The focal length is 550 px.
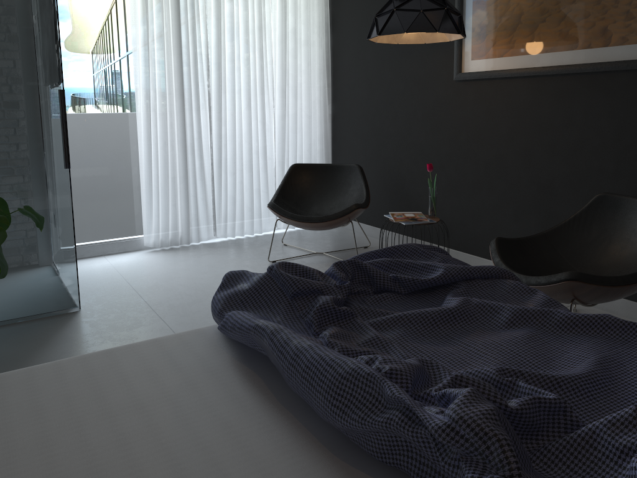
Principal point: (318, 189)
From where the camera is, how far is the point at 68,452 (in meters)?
1.17

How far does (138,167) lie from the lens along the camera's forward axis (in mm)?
4518

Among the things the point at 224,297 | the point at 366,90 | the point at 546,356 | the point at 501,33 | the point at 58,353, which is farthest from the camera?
the point at 366,90

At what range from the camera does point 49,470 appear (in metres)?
1.11

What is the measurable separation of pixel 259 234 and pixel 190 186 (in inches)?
31.6

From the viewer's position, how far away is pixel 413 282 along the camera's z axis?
5.84 feet

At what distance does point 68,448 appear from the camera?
118 cm

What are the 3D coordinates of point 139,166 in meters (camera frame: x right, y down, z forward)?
(-1.48, -0.19, 4.52)

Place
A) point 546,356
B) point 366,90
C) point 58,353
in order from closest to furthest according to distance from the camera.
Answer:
point 546,356 < point 58,353 < point 366,90

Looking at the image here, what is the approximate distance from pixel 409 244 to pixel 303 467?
107 cm

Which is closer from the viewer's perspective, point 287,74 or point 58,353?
point 58,353

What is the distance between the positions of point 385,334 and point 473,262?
2.54 meters

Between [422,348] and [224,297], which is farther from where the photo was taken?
[224,297]

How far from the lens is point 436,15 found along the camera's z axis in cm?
313

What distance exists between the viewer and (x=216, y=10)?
455 centimetres

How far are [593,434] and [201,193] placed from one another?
3993 millimetres

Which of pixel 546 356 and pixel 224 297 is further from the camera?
pixel 224 297

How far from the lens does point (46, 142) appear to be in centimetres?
301

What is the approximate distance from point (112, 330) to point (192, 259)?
1380mm

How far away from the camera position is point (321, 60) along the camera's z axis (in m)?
5.13

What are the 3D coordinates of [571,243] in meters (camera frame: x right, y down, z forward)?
(1.36, 0.29, 2.95)

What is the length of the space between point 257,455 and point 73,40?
12.6 ft

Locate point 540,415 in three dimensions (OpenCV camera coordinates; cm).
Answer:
(45, 46, 112)
